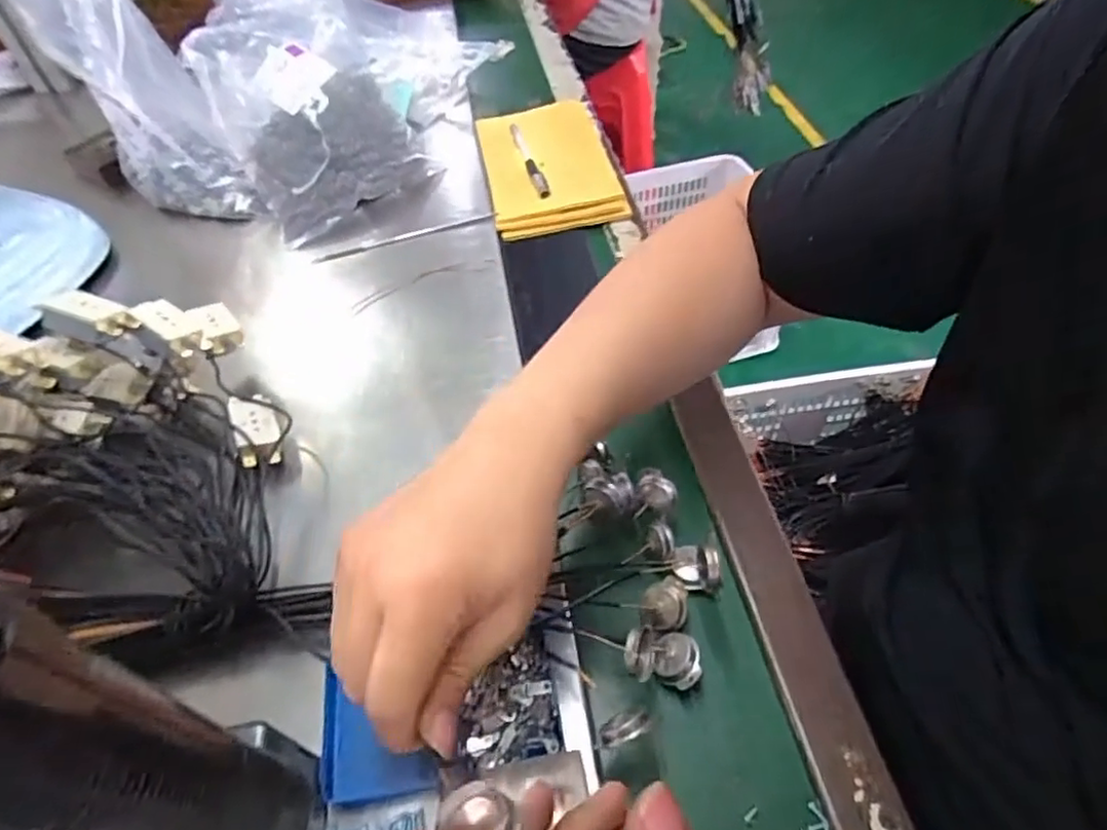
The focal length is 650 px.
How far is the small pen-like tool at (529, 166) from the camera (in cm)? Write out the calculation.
Edges: (510, 124), (547, 197)
True size across the line of sight ≈ 8.5 cm
Apparent size = √((547 - 510)² + (197 - 124)²) = 82 px
Depth = focal length · true size / apparent size = 650 · 8.5 / 82 = 67.4 cm
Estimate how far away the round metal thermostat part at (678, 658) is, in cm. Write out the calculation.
Edges: (678, 632), (678, 691)
True size across the line of sight ≈ 3.2 cm
Apparent size = 691 - 632 = 59 px
Depth = focal length · true size / apparent size = 650 · 3.2 / 59 = 35.3 cm
